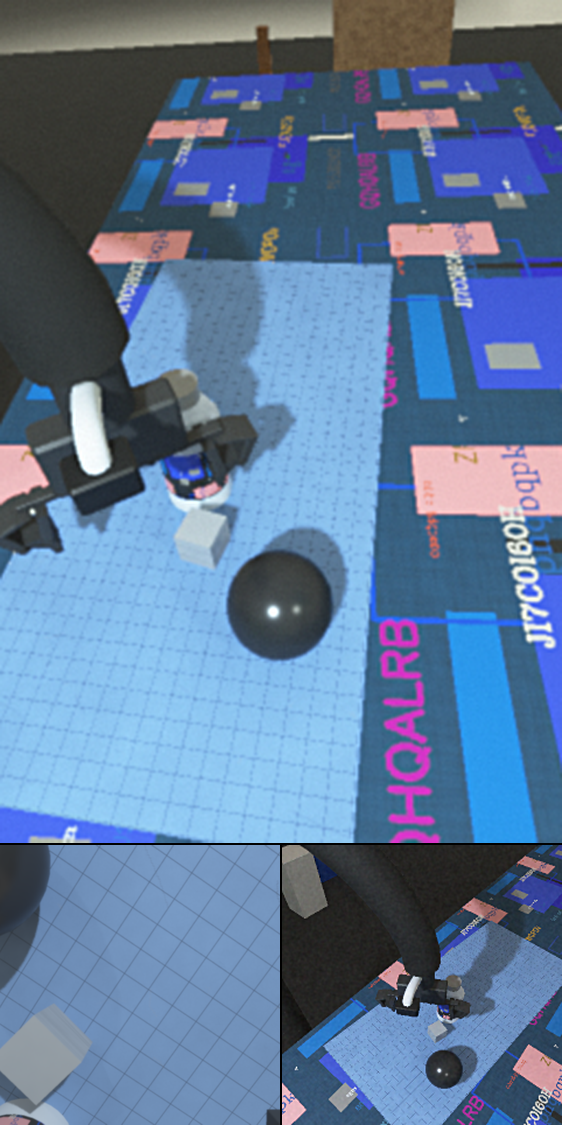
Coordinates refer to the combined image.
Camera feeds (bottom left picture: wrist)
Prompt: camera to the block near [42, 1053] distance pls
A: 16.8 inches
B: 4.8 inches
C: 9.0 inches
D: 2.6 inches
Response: B

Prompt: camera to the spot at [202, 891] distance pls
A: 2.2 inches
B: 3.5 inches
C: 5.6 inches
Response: C

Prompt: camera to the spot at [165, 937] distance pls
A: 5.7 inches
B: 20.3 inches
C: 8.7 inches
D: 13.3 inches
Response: A

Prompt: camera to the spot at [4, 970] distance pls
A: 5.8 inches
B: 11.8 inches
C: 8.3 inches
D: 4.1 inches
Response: A

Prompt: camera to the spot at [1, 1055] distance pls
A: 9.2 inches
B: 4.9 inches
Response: B

